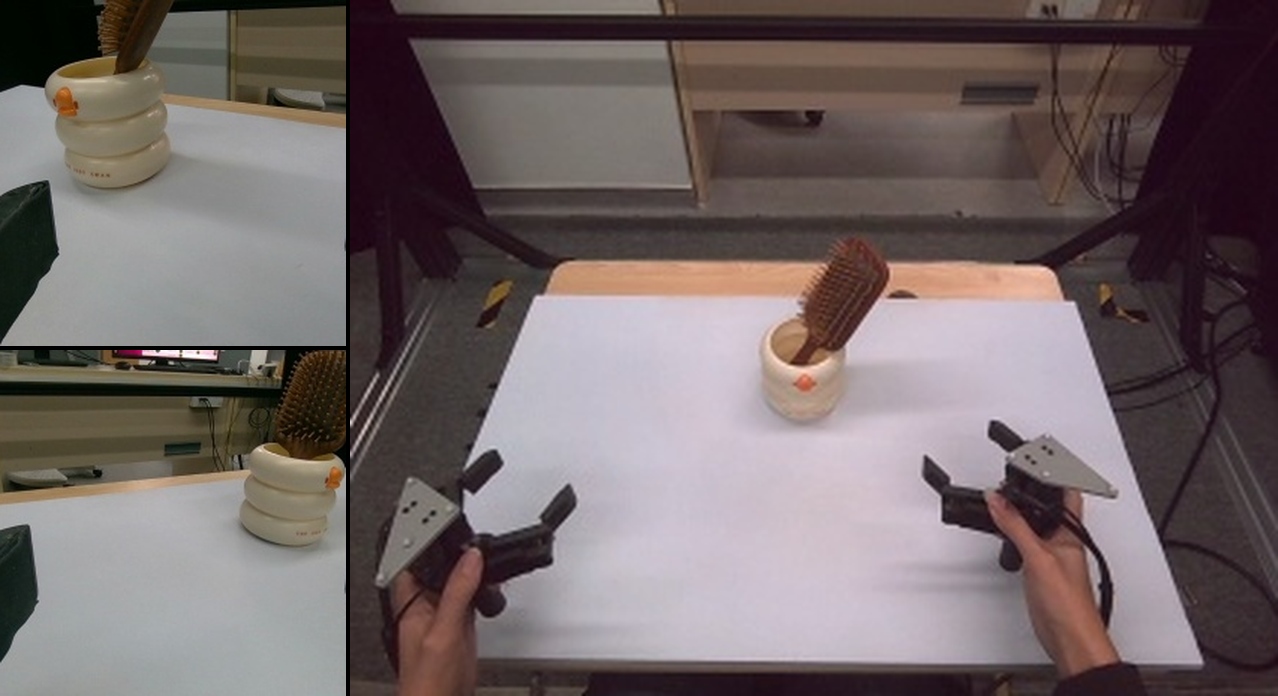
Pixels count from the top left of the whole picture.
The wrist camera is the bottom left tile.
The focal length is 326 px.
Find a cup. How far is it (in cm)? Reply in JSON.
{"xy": [289, 496], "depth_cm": 34.4}
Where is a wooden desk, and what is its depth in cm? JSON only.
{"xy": [101, 427], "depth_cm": 147.7}
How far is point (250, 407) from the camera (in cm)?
171.5
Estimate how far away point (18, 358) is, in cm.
141.6
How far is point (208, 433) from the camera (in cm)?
170.2
